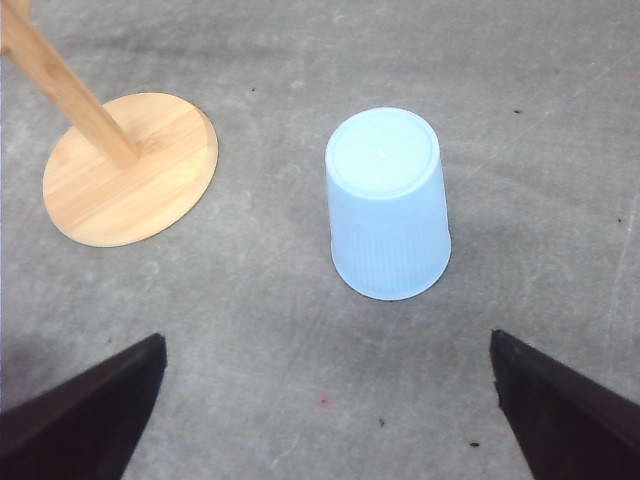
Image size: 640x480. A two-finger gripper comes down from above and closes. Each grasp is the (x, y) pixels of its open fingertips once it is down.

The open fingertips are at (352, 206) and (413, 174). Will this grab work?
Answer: No

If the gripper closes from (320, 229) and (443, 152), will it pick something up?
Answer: Yes

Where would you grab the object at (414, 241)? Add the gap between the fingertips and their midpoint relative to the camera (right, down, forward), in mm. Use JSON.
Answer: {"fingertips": [[312, 202], [460, 191]], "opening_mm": 81, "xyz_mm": [31, -23, 248]}

